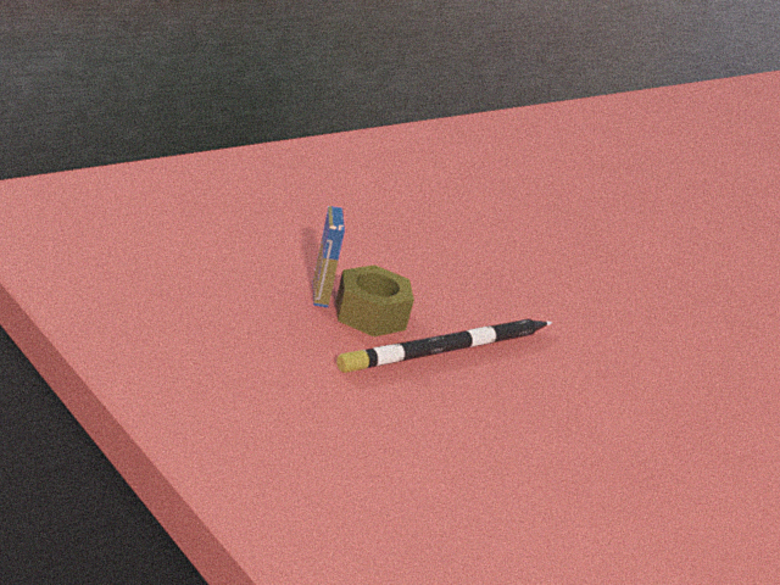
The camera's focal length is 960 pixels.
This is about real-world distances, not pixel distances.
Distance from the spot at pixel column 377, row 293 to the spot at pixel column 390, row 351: 5.9 centimetres
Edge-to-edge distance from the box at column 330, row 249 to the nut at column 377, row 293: 0.5 centimetres
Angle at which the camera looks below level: 29 degrees
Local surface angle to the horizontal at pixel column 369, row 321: 90 degrees
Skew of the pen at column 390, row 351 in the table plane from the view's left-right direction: 34 degrees
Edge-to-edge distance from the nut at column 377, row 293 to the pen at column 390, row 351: 1.7 centimetres
